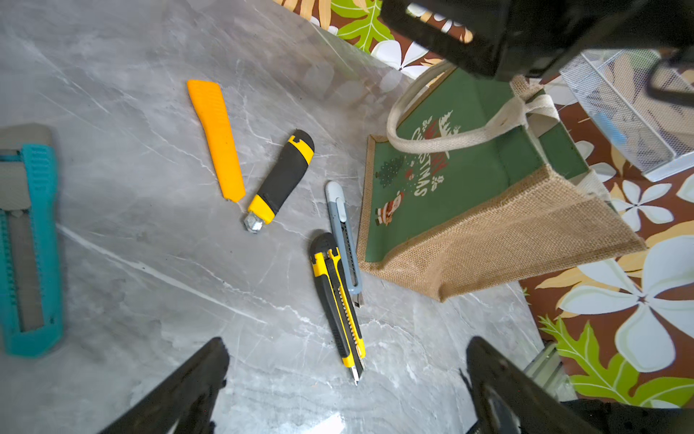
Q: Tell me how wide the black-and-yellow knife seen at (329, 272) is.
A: 3.5 cm.
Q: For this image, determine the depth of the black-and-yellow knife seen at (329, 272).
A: 28.8 cm.
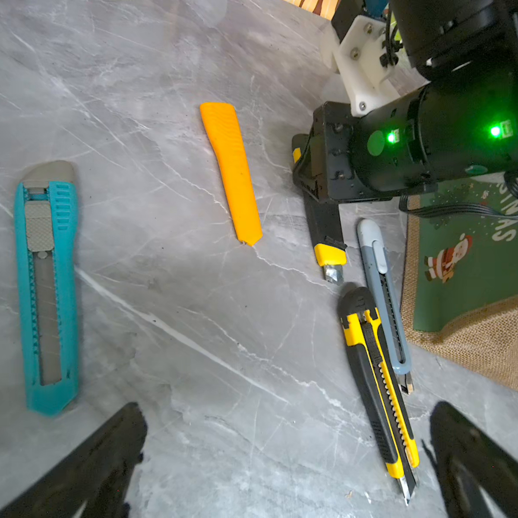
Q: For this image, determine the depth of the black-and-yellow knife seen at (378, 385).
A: 24.7 cm.
